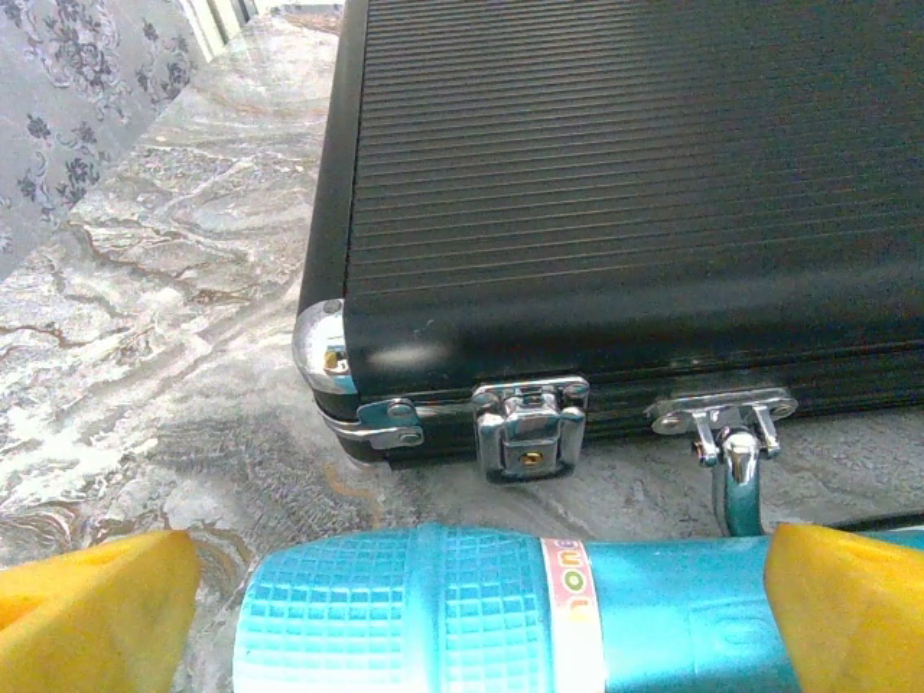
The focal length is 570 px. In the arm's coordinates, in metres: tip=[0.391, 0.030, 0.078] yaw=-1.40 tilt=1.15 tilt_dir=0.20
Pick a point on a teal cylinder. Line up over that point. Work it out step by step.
Teal cylinder: at (433, 599)
Where the gripper would land: (482, 597)
Gap right in the picture ≈ -0.009 m
Gap up in the picture ≈ 0.000 m
Picture right, in the arm's axes = (cos(yaw), sin(yaw)) = (cos(-1.40), sin(-1.40)) = (0.170, -0.985)
Picture up, in the arm's axes = (-sin(yaw), cos(yaw)) = (0.985, 0.170)
Move = gap right × picture right + gap up × picture up = -0.009 × (0.170, -0.985) + 0.000 × (0.985, 0.170) = (-0.002, 0.009) m
Goal = tip + move = (0.391, 0.030) + (-0.002, 0.009) = (0.389, 0.039) m
Distance to move = √((-0.002)² + 0.009²) = 0.009 m
Lined up before moving (within 0.02 m)? 0.009 < 0.02, so yes
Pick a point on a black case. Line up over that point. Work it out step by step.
Black case: at (621, 188)
Where the gripper would land: (482, 597)
Gap right in the picture ≈ 0.037 m
Gap up in the picture ≈ 0.092 m
Picture right, in the arm's axes = (cos(yaw), sin(yaw)) = (cos(-1.40), sin(-1.40)) = (0.170, -0.985)
Picture up, in the arm's axes = (-sin(yaw), cos(yaw)) = (0.985, 0.170)
Move = gap right × picture right + gap up × picture up = 0.037 × (0.170, -0.985) + 0.092 × (0.985, 0.170) = (0.097, -0.021) m
Goal = tip + move = (0.391, 0.030) + (0.097, -0.021) = (0.488, 0.009) m
Distance to move = √(0.097² + (-0.021)²) = 0.099 m
Lined up before moving (within 0.02 m)? 0.099 ≥ 0.02, so no
